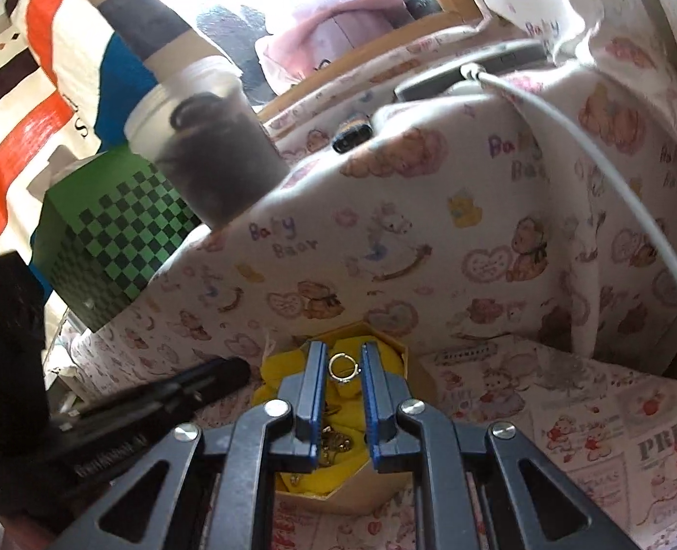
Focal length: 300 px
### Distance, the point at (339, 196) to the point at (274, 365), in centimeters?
12.2 cm.

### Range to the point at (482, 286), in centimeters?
15.4 cm.

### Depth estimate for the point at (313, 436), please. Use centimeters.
6.9 cm.

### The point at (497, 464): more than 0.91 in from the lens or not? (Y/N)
Y.

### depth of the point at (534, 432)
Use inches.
4.6 in.

